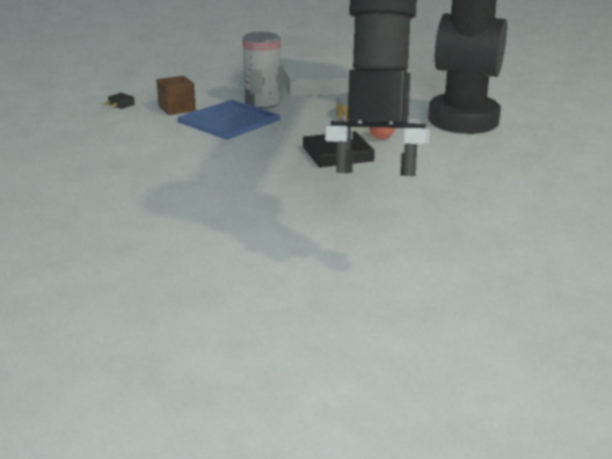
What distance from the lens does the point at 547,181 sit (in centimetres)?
116.1

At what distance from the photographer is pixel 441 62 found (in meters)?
1.30

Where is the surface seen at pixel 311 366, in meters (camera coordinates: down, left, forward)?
(0.133, -0.005, 0.775)

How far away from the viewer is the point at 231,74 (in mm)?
1608

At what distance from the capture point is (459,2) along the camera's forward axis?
49.20 inches

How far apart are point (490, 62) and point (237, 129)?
421mm

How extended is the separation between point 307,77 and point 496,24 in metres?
0.38

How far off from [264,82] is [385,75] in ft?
1.94

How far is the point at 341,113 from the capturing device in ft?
4.49

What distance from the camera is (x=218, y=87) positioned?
1536mm

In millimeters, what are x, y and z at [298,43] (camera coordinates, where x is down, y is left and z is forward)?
(-421, 17, 1823)

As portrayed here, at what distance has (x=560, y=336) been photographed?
0.82 m

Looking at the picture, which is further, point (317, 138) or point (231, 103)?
point (231, 103)

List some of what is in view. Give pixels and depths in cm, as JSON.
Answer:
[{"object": "plug", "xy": [119, 101], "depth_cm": 141.4}, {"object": "tray", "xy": [228, 118], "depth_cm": 137.6}, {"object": "cube", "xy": [176, 95], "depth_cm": 138.6}, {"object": "can", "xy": [262, 68], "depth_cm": 139.4}]

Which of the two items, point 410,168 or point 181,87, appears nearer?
point 410,168

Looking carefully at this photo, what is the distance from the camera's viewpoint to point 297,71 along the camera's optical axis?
5.008ft

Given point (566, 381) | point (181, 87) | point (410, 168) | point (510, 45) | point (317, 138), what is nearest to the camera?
point (566, 381)

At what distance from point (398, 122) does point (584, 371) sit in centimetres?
31.4
